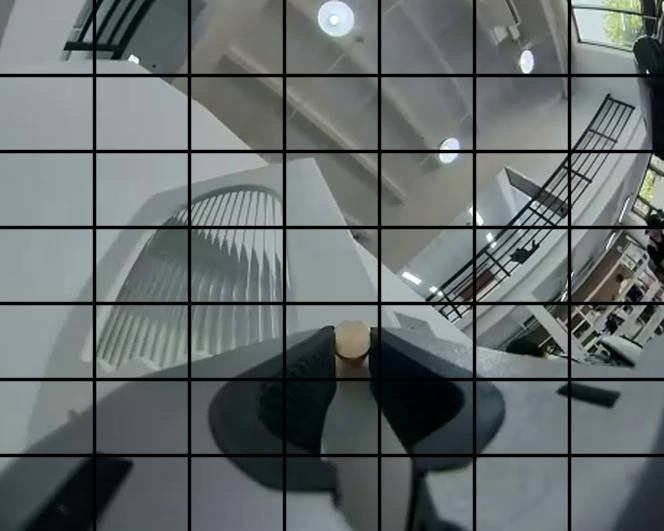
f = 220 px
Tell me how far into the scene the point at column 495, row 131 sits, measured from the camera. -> 4.07 m
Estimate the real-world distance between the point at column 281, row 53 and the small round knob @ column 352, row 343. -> 4.69 m
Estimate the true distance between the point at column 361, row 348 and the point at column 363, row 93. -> 4.83 m
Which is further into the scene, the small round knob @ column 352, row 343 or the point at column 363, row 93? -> The point at column 363, row 93
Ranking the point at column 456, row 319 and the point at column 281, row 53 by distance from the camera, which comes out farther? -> The point at column 456, row 319
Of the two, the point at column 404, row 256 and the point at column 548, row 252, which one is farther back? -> The point at column 404, row 256
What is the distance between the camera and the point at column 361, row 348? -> 0.11 m
